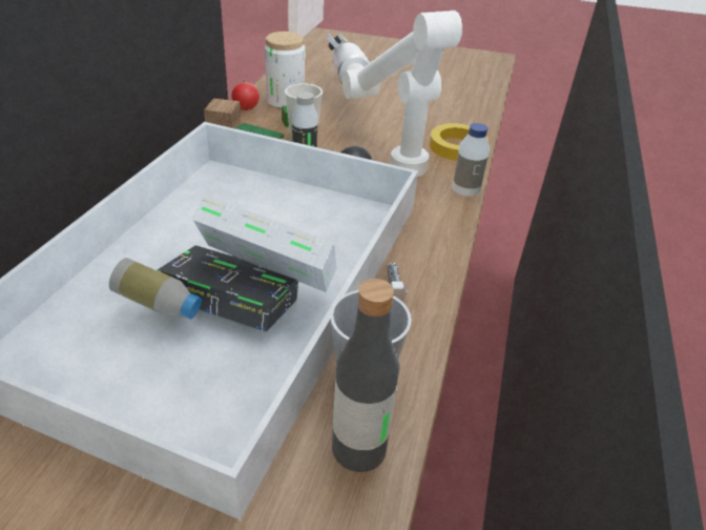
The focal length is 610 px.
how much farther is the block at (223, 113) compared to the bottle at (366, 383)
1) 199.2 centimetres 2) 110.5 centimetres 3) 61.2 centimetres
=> 3
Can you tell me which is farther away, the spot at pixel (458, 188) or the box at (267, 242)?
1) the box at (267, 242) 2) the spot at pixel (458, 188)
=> 2
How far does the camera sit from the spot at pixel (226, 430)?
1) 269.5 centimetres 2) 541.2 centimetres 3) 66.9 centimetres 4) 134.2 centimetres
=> 3
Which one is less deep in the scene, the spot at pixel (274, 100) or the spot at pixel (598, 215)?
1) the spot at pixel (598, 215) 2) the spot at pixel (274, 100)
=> 1
